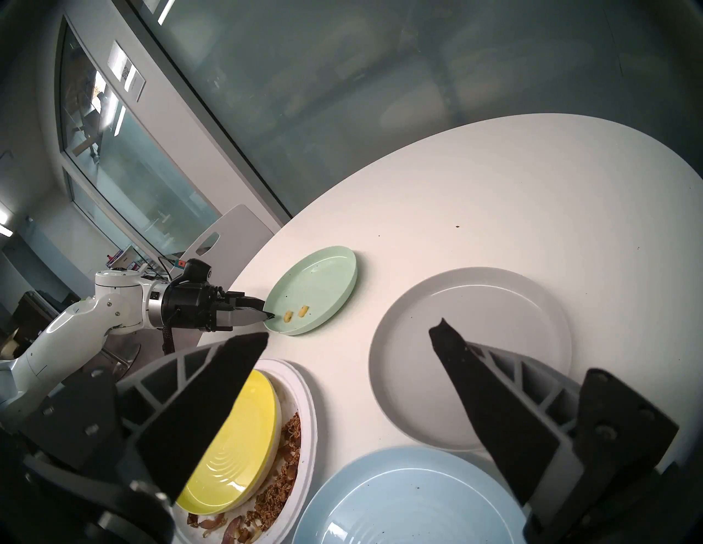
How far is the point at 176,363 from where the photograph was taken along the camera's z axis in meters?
0.07

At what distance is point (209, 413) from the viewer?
0.235 ft

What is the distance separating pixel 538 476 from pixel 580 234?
31.0 centimetres

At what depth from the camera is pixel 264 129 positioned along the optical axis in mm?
1054

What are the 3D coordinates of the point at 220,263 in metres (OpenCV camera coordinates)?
(-0.523, -0.013, 1.075)

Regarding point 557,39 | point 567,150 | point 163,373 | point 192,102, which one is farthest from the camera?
point 192,102

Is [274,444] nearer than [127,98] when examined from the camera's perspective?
Yes

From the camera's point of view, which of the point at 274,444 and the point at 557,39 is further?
the point at 557,39

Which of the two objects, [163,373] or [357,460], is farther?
[357,460]

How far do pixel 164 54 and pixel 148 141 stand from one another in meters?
0.97

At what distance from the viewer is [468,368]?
84mm

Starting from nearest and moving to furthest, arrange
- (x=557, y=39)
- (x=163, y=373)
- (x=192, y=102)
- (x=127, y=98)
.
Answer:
1. (x=163, y=373)
2. (x=557, y=39)
3. (x=192, y=102)
4. (x=127, y=98)

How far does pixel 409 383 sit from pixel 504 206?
0.899 ft

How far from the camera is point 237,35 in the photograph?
2.547 feet

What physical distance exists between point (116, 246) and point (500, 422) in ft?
20.54

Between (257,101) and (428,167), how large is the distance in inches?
30.69

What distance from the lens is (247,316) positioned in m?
0.43

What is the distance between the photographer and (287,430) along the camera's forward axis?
0.896 ft

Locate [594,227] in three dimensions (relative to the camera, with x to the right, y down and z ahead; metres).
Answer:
(0.275, -0.043, 0.256)

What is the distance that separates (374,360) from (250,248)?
1.01 meters

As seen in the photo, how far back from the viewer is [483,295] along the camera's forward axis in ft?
0.92

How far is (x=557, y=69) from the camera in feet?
1.60

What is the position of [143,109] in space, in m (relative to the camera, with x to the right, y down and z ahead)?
(-1.043, -0.800, 1.159)
